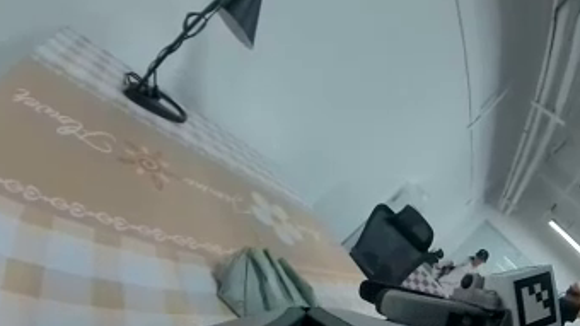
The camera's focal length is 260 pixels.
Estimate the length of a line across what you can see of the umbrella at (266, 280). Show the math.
Actual size: about 10.1 cm
Edges: (218, 285), (301, 277)
Size in pixels = sqrt((301 - 218)^2 + (285 - 277)^2) = 83 px
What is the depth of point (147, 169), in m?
0.367
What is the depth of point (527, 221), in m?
3.190
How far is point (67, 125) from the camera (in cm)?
27.8
